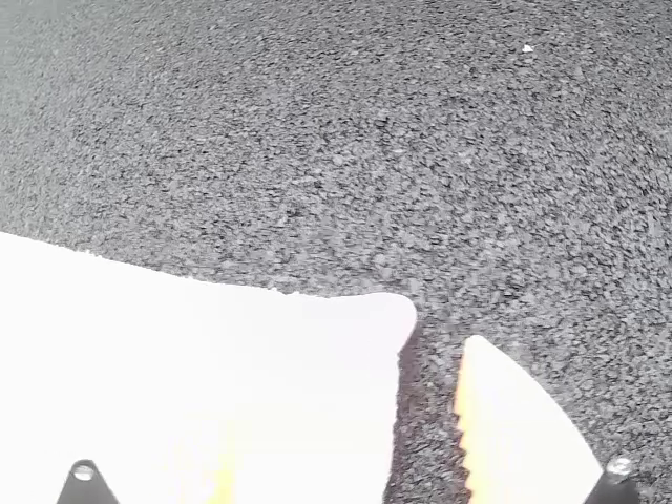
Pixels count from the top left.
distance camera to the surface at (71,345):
6 inches
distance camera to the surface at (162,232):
6 inches
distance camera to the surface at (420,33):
6 inches
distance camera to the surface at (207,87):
7 inches
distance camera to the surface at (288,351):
5 inches
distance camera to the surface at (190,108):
7 inches
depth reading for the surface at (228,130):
6 inches
